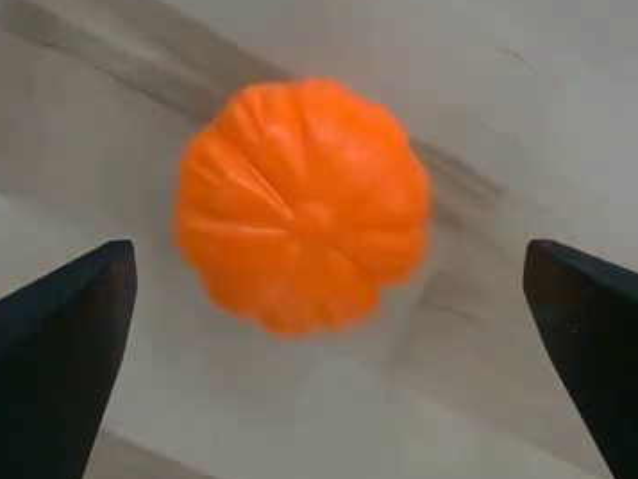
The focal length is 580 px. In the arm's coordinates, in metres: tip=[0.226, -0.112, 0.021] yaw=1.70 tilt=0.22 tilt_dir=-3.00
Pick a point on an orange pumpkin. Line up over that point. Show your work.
Orange pumpkin: at (302, 204)
Going straight down, the gripper lands at: (350, 265)
Error right in the picture ≈ -0.008 m
Error up in the picture ≈ 0.012 m
Picture right, in the arm's axes = (cos(yaw), sin(yaw)) = (cos(1.70), sin(1.70)) = (-0.129, 0.992)
Picture up, in the arm's axes = (-sin(yaw), cos(yaw)) = (-0.992, -0.129)
Move = error right * picture right + error up * picture up = -0.008 * (-0.129, 0.992) + 0.012 * (-0.992, -0.129) = (-0.011, -0.009) m
Target = tip + move = (0.226, -0.112) + (-0.011, -0.009) = (0.215, -0.121) m
Length of the move = sqrt((-0.011)^2 + (-0.009)^2) = 0.014 m
Lined up already (within 0.02 m)? 0.014 < 0.02, so yes
